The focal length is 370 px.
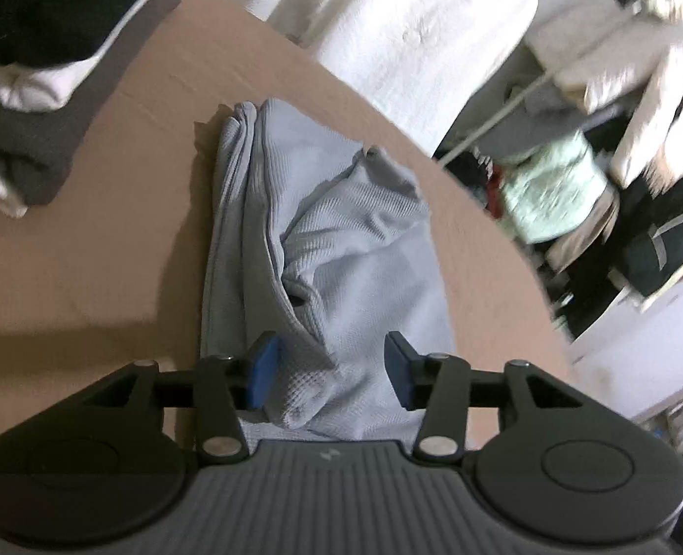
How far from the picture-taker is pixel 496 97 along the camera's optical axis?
1101 mm

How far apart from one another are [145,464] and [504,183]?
143.1cm

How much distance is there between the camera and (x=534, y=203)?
4.110ft

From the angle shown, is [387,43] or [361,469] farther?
[387,43]

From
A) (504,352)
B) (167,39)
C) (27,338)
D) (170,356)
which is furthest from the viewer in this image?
(504,352)

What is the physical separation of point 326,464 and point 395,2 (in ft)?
2.853

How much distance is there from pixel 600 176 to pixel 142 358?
1636mm

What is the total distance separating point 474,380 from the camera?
0.297 ft

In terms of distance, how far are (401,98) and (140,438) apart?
92.9 centimetres

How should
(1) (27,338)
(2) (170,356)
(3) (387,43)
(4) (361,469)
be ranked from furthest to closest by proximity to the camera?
(3) (387,43)
(2) (170,356)
(1) (27,338)
(4) (361,469)

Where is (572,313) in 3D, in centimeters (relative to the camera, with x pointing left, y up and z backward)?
(-128.8, -20.0, -175.2)

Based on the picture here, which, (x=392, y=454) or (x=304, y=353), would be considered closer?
(x=392, y=454)

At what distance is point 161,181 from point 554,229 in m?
1.450

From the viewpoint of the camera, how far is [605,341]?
9.307 ft

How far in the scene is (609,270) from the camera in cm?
149.5

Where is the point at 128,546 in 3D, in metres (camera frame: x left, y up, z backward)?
(0.031, -0.040, -0.037)

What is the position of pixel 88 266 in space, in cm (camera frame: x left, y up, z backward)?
(12.5, 0.5, -15.1)

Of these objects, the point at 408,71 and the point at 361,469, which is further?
the point at 408,71

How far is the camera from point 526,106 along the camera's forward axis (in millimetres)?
1002

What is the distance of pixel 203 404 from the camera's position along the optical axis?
0.076 metres

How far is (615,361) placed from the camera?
2.772m

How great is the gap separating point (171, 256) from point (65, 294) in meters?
0.069

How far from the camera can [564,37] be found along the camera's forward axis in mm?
879
